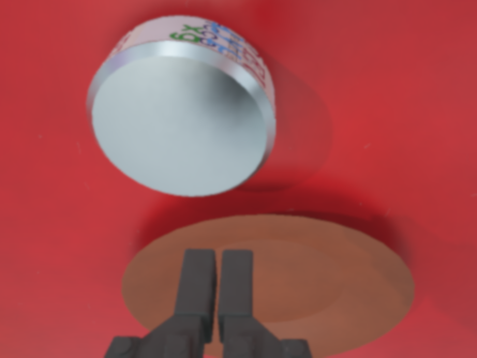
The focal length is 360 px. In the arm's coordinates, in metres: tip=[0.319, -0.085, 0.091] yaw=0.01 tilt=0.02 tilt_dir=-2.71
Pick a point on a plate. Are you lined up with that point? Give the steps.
Plate: pixel (292, 280)
Going straight down, the gripper lands at: (230, 165)
Offset right in the picture: about 0.045 m
Offset up in the picture: about -0.151 m
Picture right, in the arm's axes = (cos(yaw), sin(yaw)) = (cos(0.01), sin(0.01)) = (1.000, 0.010)
Picture up, in the arm's axes = (-sin(yaw), cos(yaw)) = (-0.010, 1.000)
Move = offset right * picture right + offset up * picture up = 0.045 * (1.000, 0.010) + (-0.151) * (-0.010, 1.000) = (0.047, -0.151) m
Target = tip + move = (0.319, -0.085) + (0.047, -0.151) = (0.366, -0.236) m
Distance to move = sqrt(0.047^2 + (-0.151)^2) = 0.158 m
Lined up (within 0.02 m)? 0.158 >= 0.02, so no
